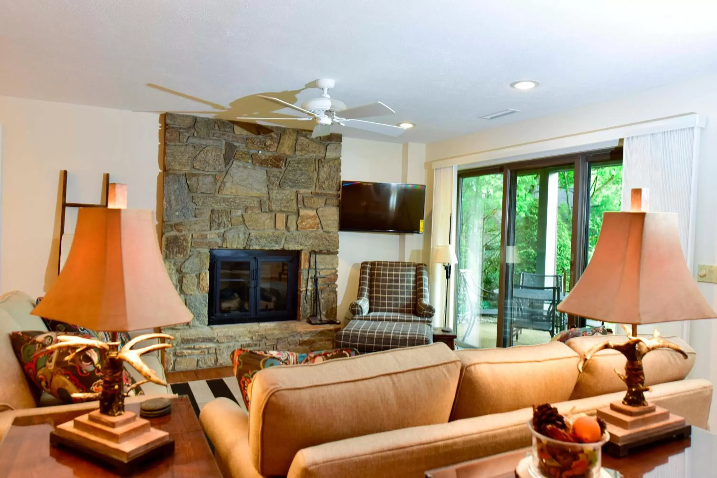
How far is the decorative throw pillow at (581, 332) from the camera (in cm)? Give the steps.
Edges: (550, 340), (611, 329)
Actual size ≈ 31.7 cm
Apparent size = sqrt((611 - 550)^2 + (340 - 329)^2) = 62 px
Focal length ≈ 490 px
Distance from the camera = focal length * actual size / apparent size = 490 * 31.7 / 62 = 250.5 cm
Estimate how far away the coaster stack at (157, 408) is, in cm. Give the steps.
Edges: (139, 409), (171, 406)
Actual size ≈ 10.1 cm
Apparent size = sqrt((171 - 139)^2 + (409 - 406)^2) = 32 px
Distance from the camera = focal length * actual size / apparent size = 490 * 10.1 / 32 = 154.7 cm
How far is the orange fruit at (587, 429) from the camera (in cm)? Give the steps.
Edges: (572, 429), (601, 429)
Actual size ≈ 6.5 cm
Apparent size = 601 - 572 = 29 px
Distance from the camera = focal length * actual size / apparent size = 490 * 6.5 / 29 = 109.8 cm
